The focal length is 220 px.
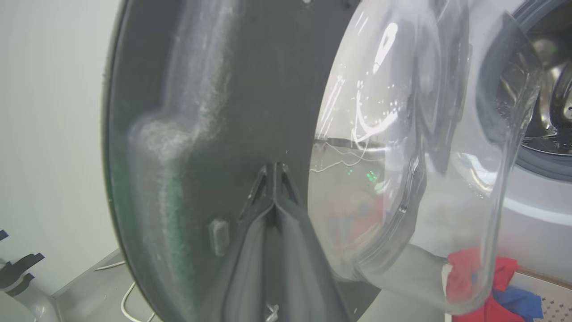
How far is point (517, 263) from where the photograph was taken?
398 mm

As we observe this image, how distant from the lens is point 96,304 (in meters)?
0.641

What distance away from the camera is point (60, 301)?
648 millimetres

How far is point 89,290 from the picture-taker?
680 millimetres

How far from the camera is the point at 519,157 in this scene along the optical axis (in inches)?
14.92

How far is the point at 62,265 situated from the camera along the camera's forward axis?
0.605m

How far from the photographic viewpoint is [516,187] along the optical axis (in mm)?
399
